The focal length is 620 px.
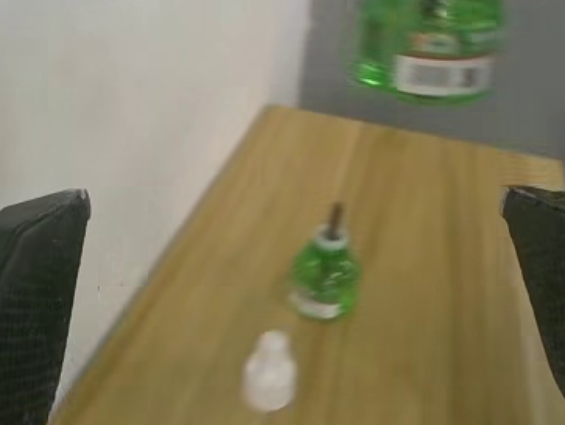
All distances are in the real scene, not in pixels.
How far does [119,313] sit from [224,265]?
0.294 feet

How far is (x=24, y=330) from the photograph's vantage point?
7.3 centimetres

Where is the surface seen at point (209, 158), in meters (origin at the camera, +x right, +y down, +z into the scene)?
(-0.061, -0.045, 0.499)

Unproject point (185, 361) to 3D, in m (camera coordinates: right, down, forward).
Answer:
(-0.058, 0.088, 0.369)

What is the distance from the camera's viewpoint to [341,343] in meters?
0.394

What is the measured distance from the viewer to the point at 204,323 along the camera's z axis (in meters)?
0.396

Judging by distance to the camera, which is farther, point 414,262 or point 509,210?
point 414,262

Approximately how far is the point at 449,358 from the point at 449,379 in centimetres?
1.6

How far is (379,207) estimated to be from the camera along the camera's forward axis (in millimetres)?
518

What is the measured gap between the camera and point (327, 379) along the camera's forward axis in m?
0.370

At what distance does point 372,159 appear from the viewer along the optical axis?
1.895 feet

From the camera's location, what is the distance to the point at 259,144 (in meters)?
0.592

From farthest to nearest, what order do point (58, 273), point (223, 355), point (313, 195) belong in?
point (313, 195) → point (223, 355) → point (58, 273)

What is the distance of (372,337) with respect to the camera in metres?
0.400

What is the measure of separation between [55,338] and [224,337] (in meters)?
0.311

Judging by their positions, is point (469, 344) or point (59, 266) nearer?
point (59, 266)

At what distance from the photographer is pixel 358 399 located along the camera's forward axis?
0.360 meters

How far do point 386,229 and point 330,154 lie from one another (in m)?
0.117

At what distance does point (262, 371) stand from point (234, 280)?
0.109 metres

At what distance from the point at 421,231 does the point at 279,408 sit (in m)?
0.207

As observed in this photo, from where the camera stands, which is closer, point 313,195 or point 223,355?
point 223,355

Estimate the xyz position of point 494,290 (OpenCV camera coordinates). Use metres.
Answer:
(0.146, 0.054, 0.444)

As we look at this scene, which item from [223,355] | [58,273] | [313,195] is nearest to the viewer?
[58,273]
